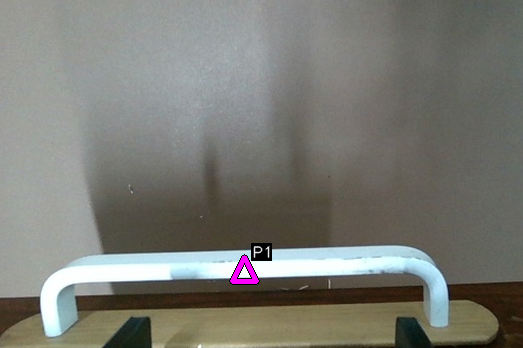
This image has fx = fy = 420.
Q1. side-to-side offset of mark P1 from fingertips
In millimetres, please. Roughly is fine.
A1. 12 millimeters to the left.

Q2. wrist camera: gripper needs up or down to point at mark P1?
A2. Up.

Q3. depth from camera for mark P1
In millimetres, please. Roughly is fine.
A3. 168 millimeters.

